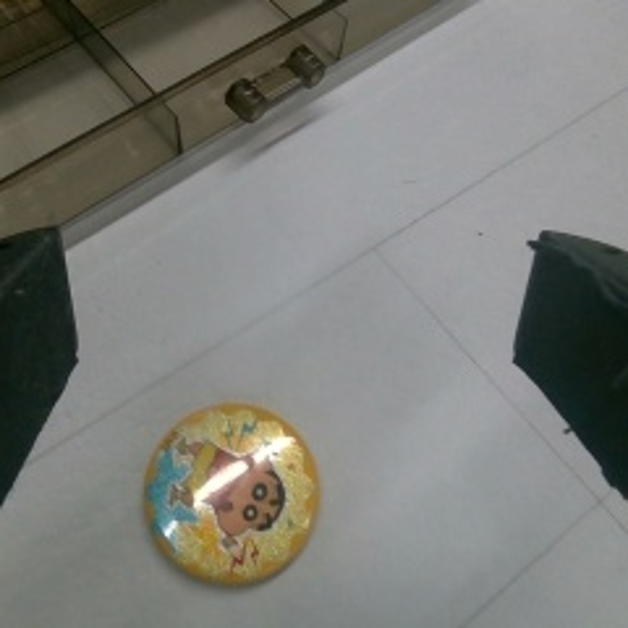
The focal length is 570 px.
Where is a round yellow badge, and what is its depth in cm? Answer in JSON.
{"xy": [234, 488], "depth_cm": 14.1}
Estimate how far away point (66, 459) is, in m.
0.15
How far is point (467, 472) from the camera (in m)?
0.15
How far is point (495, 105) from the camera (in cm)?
20.6
